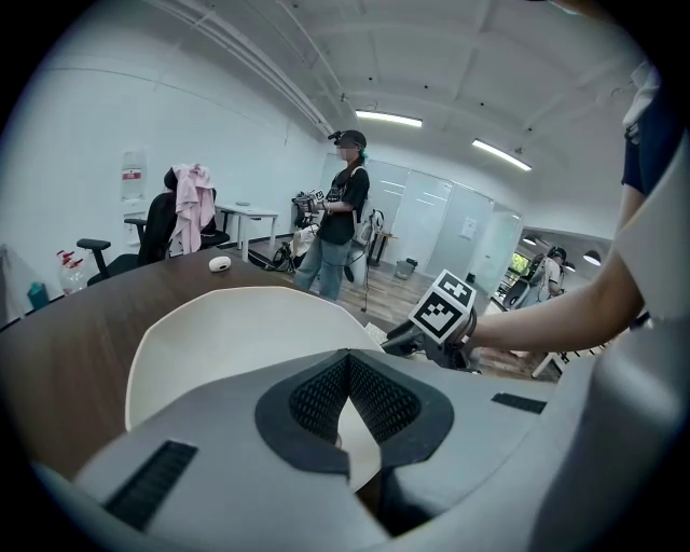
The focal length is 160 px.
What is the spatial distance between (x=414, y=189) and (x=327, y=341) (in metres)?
4.670

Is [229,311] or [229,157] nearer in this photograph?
[229,311]

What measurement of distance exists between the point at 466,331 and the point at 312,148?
5.076 meters

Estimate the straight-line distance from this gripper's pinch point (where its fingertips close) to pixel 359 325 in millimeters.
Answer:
143

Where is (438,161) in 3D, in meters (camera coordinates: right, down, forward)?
(2.475, -2.999, 3.526)

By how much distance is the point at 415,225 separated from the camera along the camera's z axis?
13.371ft

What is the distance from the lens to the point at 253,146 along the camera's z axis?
2.233 meters

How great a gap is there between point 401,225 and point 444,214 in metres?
1.222

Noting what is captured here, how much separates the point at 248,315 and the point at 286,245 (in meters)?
2.185

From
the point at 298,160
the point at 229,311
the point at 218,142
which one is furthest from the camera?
the point at 298,160

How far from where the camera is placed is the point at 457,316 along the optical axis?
192 mm

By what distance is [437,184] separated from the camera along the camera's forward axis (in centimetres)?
369.2

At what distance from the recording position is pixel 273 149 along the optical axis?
8.761ft

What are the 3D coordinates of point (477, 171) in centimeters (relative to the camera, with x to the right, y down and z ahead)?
(357.7, -275.9, 330.8)

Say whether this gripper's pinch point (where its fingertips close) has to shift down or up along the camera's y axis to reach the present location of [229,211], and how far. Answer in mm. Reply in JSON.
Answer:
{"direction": "up", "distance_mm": 850}

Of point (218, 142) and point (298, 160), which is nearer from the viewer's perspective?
point (218, 142)

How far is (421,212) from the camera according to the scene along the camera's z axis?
3.965m

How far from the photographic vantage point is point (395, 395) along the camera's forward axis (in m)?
0.064

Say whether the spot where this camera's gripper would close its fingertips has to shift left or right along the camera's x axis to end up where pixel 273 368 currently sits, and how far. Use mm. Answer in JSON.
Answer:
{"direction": "left", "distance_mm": 47}

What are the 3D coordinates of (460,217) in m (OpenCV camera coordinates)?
(3.091, -1.499, 3.736)

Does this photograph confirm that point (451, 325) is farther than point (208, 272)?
No

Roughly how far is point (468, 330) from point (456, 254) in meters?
4.746

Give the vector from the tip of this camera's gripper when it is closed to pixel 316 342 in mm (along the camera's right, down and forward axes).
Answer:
(-60, 69, 162)

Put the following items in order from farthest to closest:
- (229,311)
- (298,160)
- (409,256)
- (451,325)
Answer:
(409,256)
(298,160)
(229,311)
(451,325)

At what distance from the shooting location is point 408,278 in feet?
12.254

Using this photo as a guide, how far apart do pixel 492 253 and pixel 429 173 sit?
2.879m

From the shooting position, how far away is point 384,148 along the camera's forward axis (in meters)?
3.775
